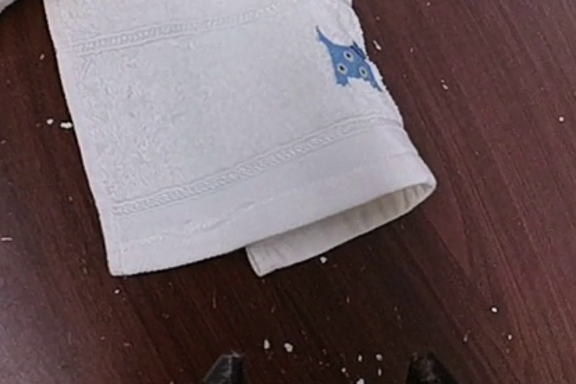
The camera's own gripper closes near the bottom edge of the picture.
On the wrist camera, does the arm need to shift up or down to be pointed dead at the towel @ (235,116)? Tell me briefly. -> Shift up.
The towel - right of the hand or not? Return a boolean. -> false
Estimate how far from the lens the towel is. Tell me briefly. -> Looks like 19.0cm.
